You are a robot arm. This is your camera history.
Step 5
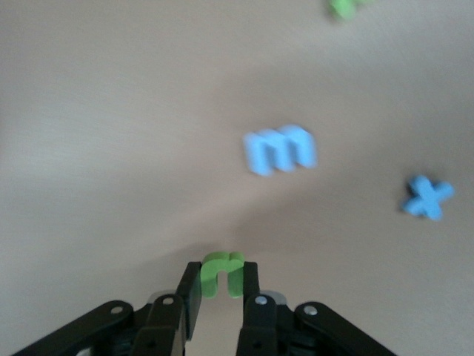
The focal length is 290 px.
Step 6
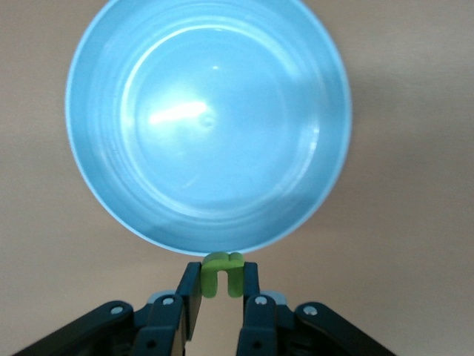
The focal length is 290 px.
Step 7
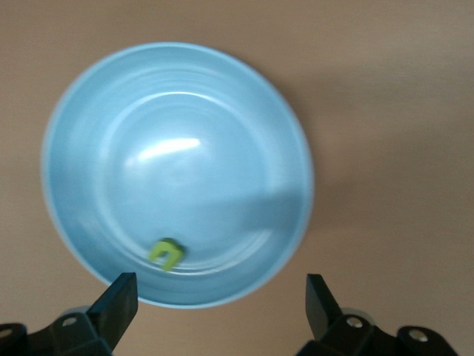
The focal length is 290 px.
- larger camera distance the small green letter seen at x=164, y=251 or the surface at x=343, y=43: The small green letter seen at x=164, y=251.
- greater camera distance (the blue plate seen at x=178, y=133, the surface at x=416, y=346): The blue plate seen at x=178, y=133.
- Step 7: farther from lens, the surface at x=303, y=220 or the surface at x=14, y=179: The surface at x=14, y=179.
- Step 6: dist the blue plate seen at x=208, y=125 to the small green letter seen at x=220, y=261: 11.1 cm.
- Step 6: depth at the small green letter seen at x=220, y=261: 15.3 cm.
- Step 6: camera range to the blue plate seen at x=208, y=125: 22.2 cm.
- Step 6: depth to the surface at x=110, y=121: 21.8 cm.
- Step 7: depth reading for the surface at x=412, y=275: 24.0 cm.
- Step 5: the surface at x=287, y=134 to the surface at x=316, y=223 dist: 6.4 cm.
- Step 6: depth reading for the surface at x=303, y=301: 26.6 cm.
